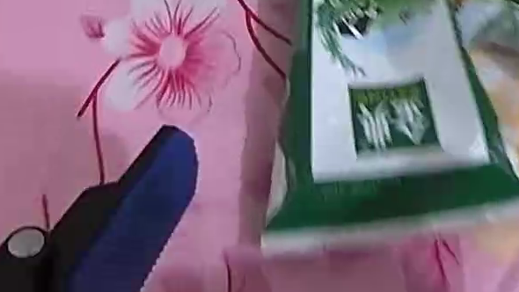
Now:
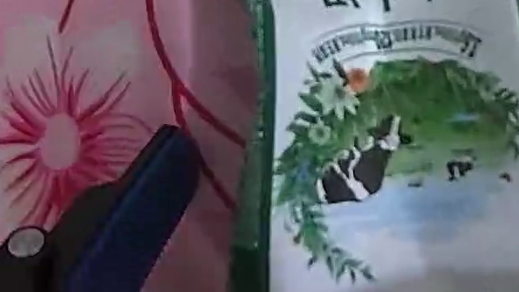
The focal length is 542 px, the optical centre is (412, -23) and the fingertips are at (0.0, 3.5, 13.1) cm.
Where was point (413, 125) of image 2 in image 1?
[381, 3]
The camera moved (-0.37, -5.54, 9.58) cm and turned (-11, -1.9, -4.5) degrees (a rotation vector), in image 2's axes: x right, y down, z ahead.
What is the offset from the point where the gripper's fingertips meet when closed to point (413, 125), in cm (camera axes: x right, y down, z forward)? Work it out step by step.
Same point in image 1: (381, 3)
Lens distortion: small
With the camera's turn undone = (381, 3) rotated by (11, 1.9, 4.5) degrees = (401, -103)
Disparity in y = -103 - 125 = -228 px
Pixels from centre = -103 - (-23) = -80 px
Depth = (focal length * move down - pixels from centre * move ahead) / disparity = (542 * (-5.54) - (-80) * 9.58) / (-228) = (-3002.68 - (-766.4)) / (-228) = -2236.28 / (-228) = 9.8 cm
Right of the camera = (x - centre x) * depth / focal length = (413 - 412) * 9.8 / 542 = 0.0 cm
Down from the camera = (y - centre y) * depth / focal length = (125 - (-23)) * 9.8 / 542 = 2.7 cm
Offset = (right, down, depth) - fingertips = (0.0, 2.7, 9.8) - (0.0, 3.5, 13.1) = (0.0, -0.8, -3.3) cm
Between the fingers? maybe
